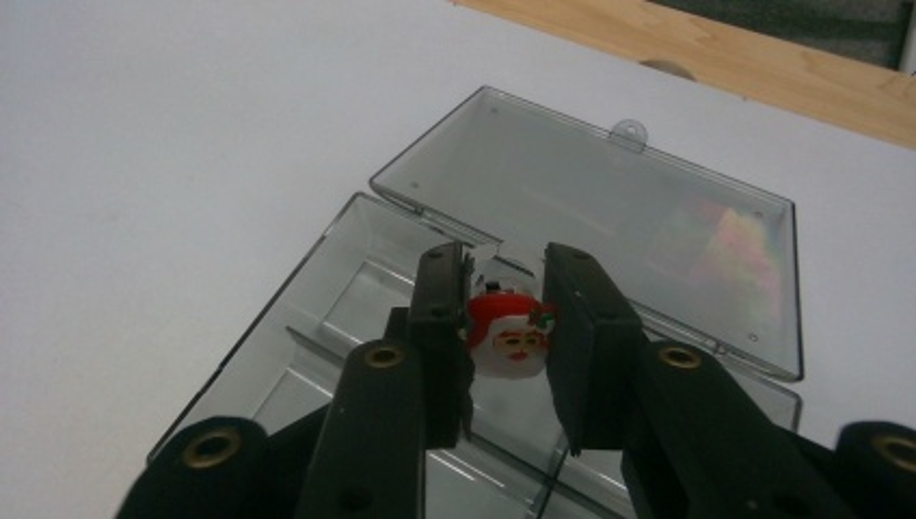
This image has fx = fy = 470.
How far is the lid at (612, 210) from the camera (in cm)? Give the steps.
Actual size ≈ 20.6 cm
Endpoints: (437, 124), (796, 300)
Size in pixels = √((796 − 437)² + (300 − 124)²) = 400 px
Depth = focal length × actual size / size in pixels = 470 × 20.6 / 400 = 24.2 cm
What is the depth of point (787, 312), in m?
0.219
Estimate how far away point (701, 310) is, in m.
0.221
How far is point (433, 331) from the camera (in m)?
0.064
